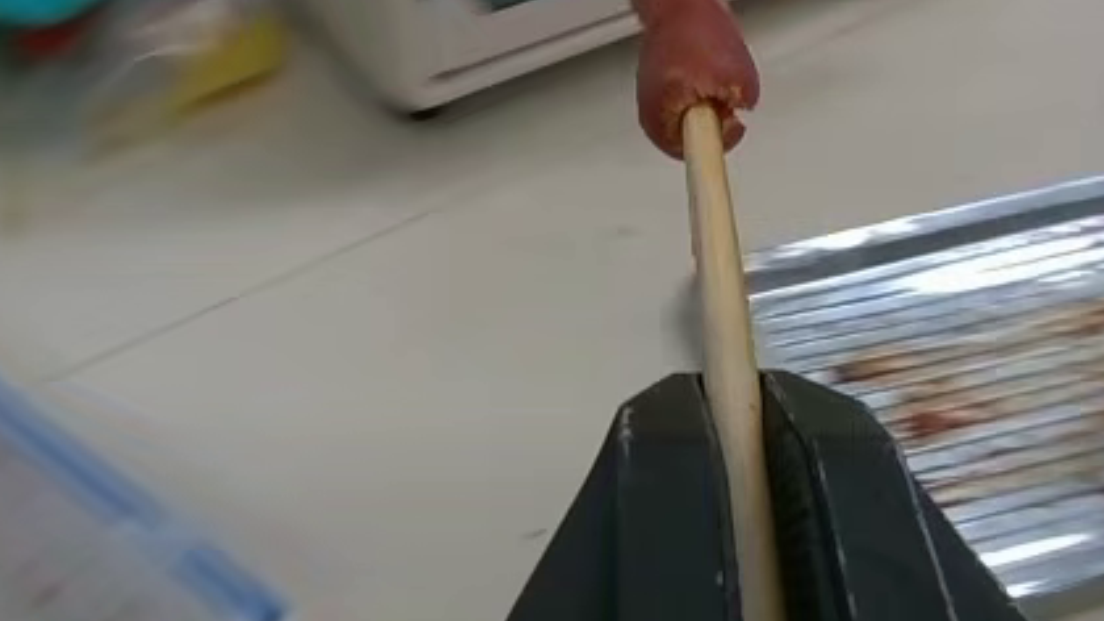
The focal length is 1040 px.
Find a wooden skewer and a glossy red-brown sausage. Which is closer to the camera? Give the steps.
Wooden skewer: pixel (726, 332), depth ≈ 10.0 cm
Glossy red-brown sausage: pixel (697, 61), depth ≈ 13.1 cm
Comparison: 10.0 < 13.1
Closer: wooden skewer
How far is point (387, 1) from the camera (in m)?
0.341
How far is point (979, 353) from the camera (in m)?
0.304
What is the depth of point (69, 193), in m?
0.400
